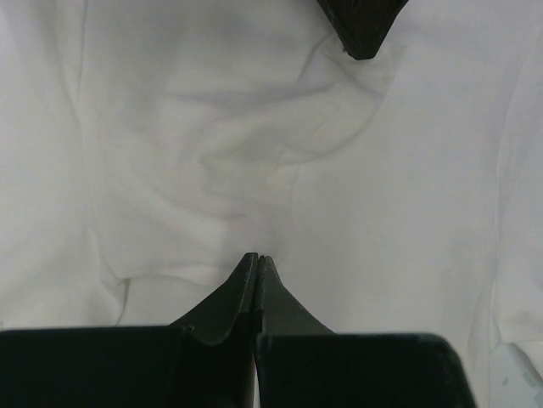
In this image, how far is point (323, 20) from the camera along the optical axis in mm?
188

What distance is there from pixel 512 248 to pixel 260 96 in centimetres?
17.5

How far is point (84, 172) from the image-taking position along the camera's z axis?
0.175 meters

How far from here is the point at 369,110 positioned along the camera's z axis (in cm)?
19.0

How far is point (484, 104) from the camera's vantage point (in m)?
0.197

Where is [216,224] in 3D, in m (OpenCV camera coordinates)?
(-0.033, 0.010, 0.180)

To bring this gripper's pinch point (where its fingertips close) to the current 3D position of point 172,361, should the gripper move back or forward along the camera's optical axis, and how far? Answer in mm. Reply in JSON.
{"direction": "back", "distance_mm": 114}

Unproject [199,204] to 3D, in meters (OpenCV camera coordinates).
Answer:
(-0.042, -0.001, 0.180)

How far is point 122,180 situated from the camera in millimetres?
177

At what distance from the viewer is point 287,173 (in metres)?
0.184

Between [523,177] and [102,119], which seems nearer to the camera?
[102,119]

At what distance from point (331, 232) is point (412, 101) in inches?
3.56

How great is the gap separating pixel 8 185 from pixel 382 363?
0.681 ft

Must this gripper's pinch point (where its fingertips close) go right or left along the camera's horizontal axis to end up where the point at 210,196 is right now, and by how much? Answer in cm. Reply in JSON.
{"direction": "left", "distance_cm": 2.8}

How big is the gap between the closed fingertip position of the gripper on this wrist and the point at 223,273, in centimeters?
4.0

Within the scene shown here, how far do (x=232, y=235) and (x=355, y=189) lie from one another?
7.3 cm

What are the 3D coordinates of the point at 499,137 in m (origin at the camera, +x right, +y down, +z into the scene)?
(0.134, -0.042, 0.197)

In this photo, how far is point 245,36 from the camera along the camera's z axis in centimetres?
18.4

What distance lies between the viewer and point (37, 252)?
17.3 cm

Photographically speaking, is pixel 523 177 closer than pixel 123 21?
No

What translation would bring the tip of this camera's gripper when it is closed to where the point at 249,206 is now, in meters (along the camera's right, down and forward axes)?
(-0.007, -0.024, 0.034)

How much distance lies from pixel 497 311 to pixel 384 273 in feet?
0.245

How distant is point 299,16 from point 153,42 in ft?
0.271

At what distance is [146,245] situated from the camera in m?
0.177
